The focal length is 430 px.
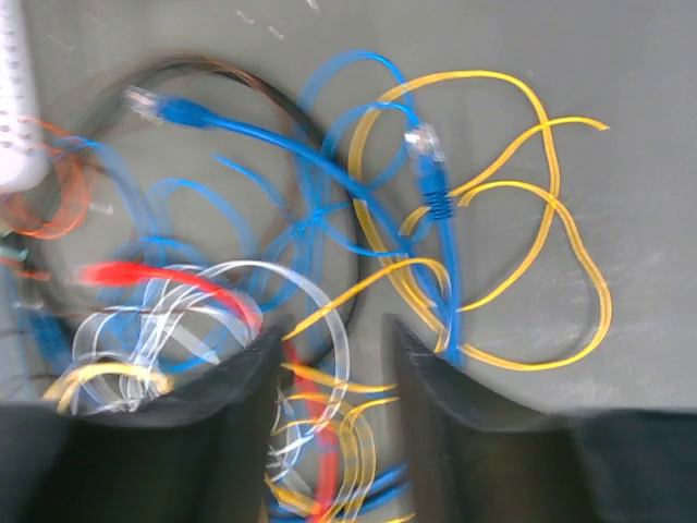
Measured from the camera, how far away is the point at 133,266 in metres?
0.254

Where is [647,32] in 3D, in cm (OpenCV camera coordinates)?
(13.3, -10.4, 18.8)

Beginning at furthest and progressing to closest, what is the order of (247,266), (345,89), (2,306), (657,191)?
(2,306)
(247,266)
(345,89)
(657,191)

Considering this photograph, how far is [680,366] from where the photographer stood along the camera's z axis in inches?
7.80

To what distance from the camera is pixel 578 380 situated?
211 mm

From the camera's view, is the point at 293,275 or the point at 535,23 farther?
the point at 293,275

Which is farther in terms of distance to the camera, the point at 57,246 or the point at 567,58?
the point at 57,246

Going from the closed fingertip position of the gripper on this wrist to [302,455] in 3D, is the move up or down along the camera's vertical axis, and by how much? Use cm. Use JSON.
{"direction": "down", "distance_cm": 9.5}

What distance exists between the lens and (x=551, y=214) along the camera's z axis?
20.6cm

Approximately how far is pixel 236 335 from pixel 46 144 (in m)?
0.182

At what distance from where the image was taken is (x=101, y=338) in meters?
0.286

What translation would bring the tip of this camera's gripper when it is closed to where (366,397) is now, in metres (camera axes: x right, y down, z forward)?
(0.014, 0.054, 0.092)

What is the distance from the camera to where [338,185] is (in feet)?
0.758

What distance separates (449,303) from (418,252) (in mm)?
31

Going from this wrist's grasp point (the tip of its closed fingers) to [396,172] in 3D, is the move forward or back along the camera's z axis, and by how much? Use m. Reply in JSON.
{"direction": "forward", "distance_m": 0.075}

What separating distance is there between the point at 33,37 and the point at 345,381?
0.299 metres

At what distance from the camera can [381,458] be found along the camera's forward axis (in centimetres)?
24.2

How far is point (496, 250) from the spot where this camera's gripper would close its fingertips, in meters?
0.106

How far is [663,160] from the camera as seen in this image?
0.628 feet

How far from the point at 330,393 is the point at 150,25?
24.4 centimetres

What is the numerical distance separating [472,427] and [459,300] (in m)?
0.173

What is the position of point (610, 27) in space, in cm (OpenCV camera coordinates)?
(11.9, -10.8, 19.2)

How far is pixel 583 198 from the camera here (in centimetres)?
20.2

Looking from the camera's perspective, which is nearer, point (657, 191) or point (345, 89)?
point (657, 191)

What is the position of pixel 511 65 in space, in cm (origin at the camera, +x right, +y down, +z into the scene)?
(7.9, -9.6, 20.4)

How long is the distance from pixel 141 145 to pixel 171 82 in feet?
0.142

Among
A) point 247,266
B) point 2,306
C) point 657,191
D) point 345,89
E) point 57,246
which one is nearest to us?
point 657,191
